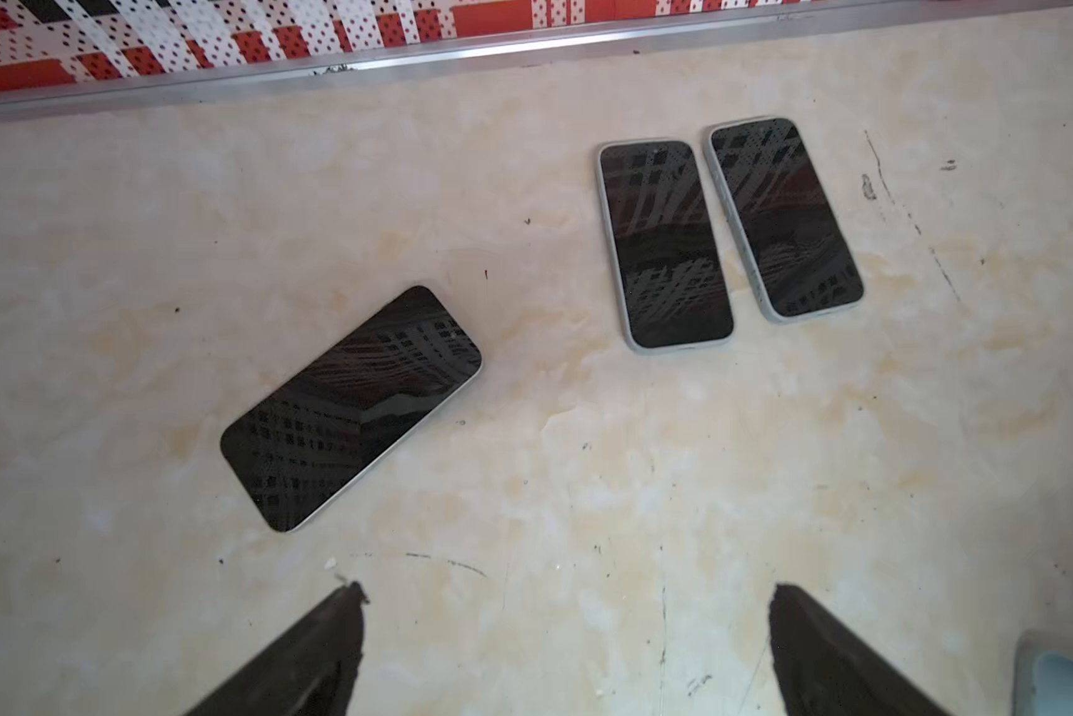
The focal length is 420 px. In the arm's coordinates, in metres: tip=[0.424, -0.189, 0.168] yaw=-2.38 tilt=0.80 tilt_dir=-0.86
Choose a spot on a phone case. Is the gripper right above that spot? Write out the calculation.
Phone case: at (772, 316)
Where the gripper would land: (548, 560)
Gap right in the picture: about 0.149 m
Gap up in the picture: about 0.141 m
Picture right, in the arm's axes = (cos(yaw), sin(yaw)) = (cos(-2.38), sin(-2.38)) = (-0.724, -0.690)
Picture up, in the arm's axes = (-sin(yaw), cos(yaw)) = (0.690, -0.724)
Move = gap right * picture right + gap up * picture up = 0.149 * (-0.724, -0.690) + 0.141 * (0.690, -0.724) = (-0.011, -0.205) m
Goal = tip + move = (0.424, -0.189) + (-0.011, -0.205) = (0.413, -0.394) m
Length of the move = sqrt((-0.011)^2 + (-0.205)^2) = 0.205 m
Lined up (within 0.02 m)? 0.205 >= 0.02, so no
